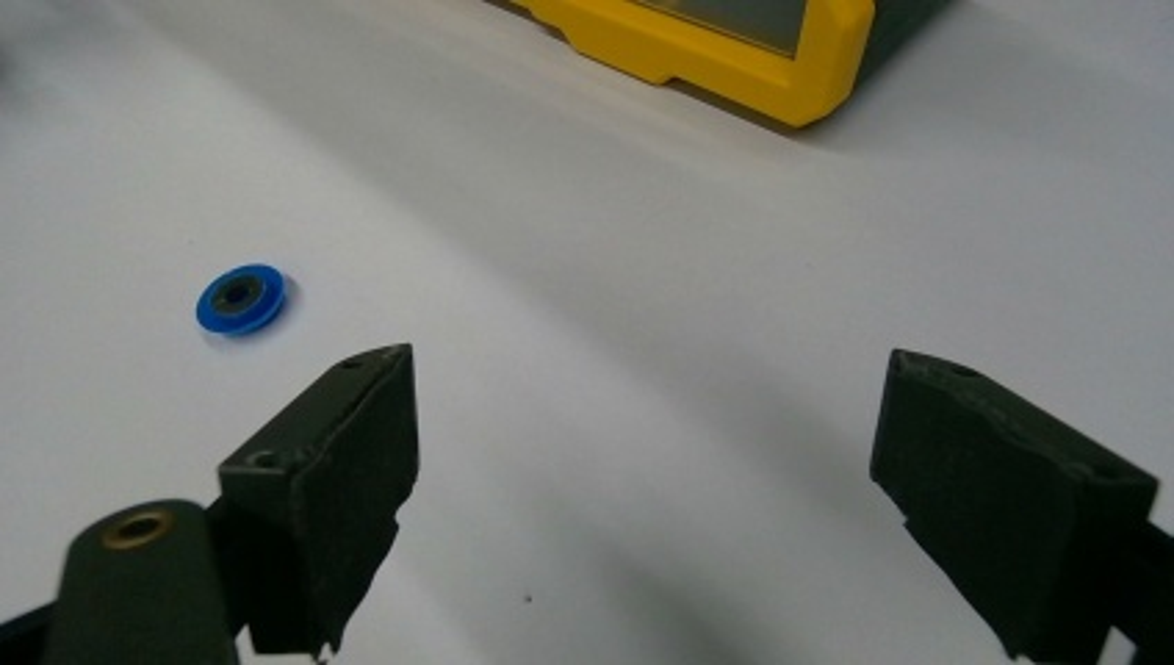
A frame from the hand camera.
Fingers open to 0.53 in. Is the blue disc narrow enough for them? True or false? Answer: false
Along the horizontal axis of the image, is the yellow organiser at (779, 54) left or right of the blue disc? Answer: right
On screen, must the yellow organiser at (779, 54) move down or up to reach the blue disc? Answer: down
